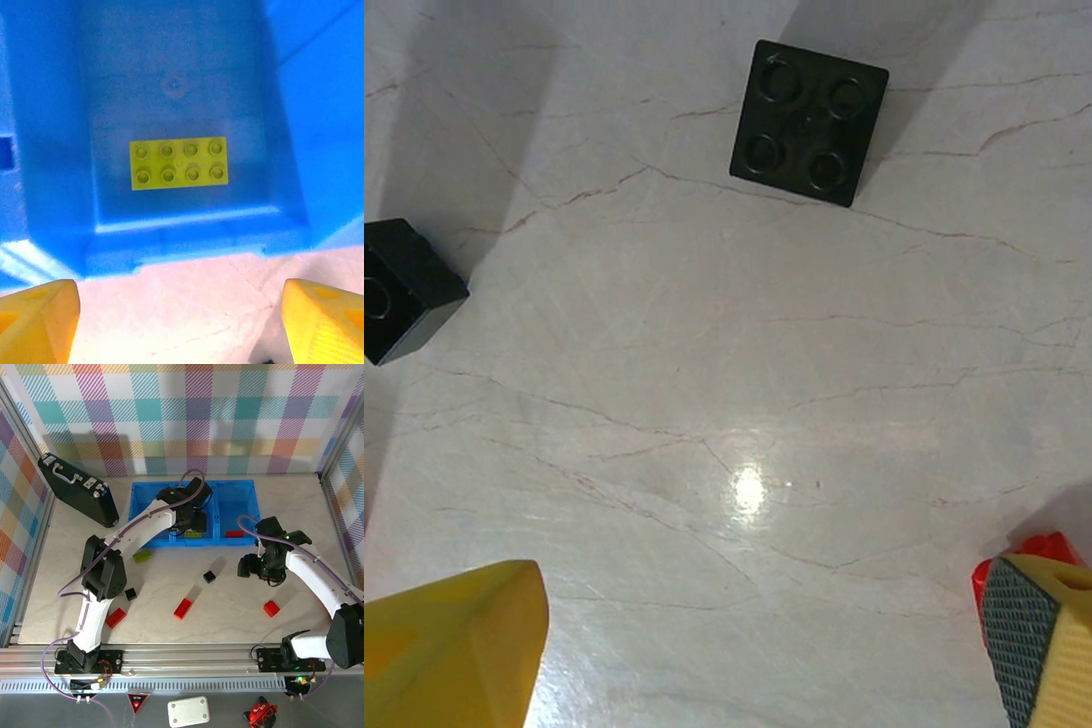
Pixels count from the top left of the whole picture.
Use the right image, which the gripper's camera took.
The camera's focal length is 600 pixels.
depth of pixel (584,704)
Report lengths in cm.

25.4

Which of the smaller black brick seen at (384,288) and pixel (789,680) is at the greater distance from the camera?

pixel (789,680)

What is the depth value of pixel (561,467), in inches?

8.5

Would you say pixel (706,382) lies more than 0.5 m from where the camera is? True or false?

False.

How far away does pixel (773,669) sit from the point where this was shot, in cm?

22.3

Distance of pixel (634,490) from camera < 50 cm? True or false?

True.

